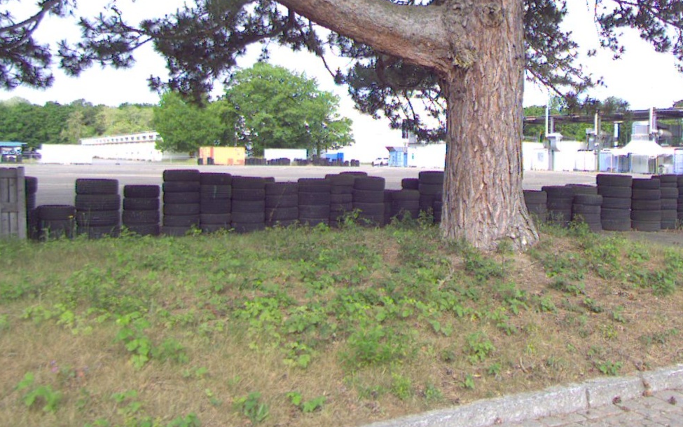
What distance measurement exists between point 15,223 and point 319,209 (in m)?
5.14

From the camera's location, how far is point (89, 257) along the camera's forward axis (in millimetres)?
7905

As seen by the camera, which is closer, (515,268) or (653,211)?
(515,268)

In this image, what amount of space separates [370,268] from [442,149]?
1.72 m

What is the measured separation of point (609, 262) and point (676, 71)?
509cm

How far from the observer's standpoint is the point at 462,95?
7554mm

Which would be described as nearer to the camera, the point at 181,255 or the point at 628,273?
the point at 628,273

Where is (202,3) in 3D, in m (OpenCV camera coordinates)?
(-2.23, -3.24, 10.95)

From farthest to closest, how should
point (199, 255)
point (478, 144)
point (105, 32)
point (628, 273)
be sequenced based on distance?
1. point (105, 32)
2. point (199, 255)
3. point (478, 144)
4. point (628, 273)

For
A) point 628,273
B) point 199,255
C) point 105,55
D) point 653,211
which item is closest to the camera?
point 628,273

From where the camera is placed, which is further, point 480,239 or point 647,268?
point 480,239

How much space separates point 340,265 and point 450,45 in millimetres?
2617

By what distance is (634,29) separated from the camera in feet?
49.2

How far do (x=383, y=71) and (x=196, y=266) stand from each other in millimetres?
7637

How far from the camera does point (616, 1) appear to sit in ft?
45.7

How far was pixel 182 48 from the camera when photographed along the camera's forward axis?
13.2 meters

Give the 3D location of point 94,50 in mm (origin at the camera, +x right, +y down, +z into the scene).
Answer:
(-3704, -2368, 10402)

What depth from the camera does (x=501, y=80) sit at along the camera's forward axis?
24.4 ft

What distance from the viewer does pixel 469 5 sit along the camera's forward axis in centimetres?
730

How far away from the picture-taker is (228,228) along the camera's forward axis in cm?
1048

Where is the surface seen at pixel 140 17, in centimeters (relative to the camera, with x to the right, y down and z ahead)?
(-304, -285, 1042)

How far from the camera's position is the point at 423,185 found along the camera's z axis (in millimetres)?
14065

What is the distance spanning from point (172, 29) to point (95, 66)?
191 centimetres
